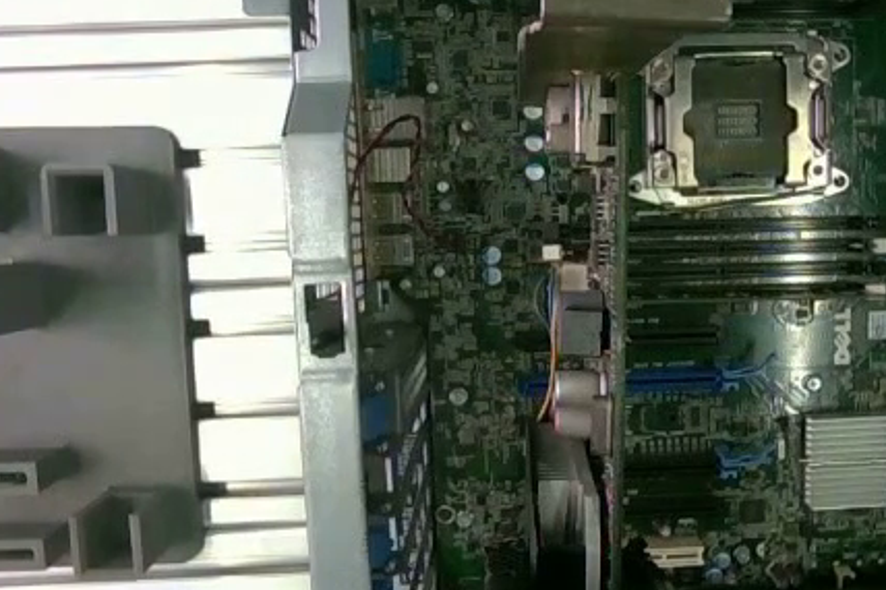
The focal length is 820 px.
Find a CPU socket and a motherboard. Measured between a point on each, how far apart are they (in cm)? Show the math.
CPU socket: pixel (737, 102), depth ≈ 36.1 cm
Motherboard: pixel (789, 371), depth ≈ 37.9 cm
Gap in the image plane ≈ 12.4 cm
Depth gap = 37.9 - 36.1 = 1.8 cm
Straight-line distance = √(gap in the image plane² + depth gap²) = √(12.4² + 1.8²) = 12.5 cm
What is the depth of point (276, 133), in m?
0.376
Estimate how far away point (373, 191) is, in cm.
34.0
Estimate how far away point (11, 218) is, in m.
0.371
